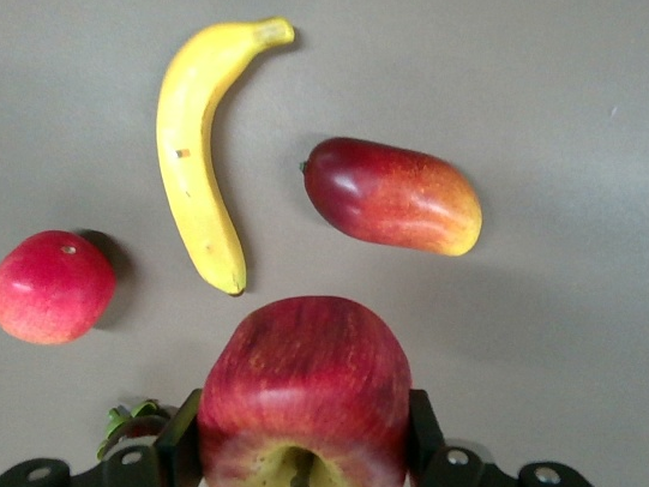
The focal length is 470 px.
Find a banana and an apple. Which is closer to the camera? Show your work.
Banana: at (211, 59), depth ≈ 29.5 cm
Apple: at (302, 413), depth ≈ 12.5 cm
Compare the depths: 12.5 < 29.5
Answer: apple
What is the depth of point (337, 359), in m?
0.13
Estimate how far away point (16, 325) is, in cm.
30.6
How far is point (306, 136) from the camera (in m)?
0.33
